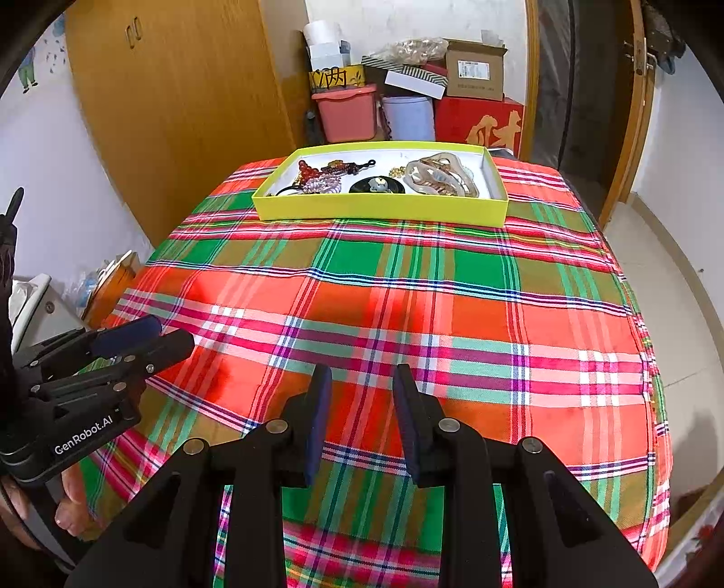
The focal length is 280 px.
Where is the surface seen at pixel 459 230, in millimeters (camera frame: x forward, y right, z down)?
(257, 98, -73)

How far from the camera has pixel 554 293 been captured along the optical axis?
192 mm

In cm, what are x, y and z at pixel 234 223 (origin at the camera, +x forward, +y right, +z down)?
(32.4, -16.1, -10.4)

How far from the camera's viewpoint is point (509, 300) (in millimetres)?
197

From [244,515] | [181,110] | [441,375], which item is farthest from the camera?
[181,110]

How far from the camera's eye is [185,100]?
0.54 meters

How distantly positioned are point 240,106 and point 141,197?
595 millimetres

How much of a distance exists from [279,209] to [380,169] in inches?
6.05

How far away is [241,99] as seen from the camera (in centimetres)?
57.1

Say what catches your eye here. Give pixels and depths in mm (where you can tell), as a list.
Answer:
- yellow tray [380, 211]: 272 mm
- plaid-covered table [407, 294]: 214 mm
- door [588, 91]

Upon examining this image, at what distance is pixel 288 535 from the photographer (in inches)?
4.53

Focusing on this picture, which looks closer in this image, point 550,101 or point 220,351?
point 220,351

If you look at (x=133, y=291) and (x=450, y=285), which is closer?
(x=450, y=285)

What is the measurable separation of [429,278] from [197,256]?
10.41 inches

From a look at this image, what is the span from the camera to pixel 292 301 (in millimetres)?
224

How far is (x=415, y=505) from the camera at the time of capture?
122mm

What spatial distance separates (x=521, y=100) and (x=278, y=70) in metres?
1.07

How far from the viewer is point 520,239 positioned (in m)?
0.24
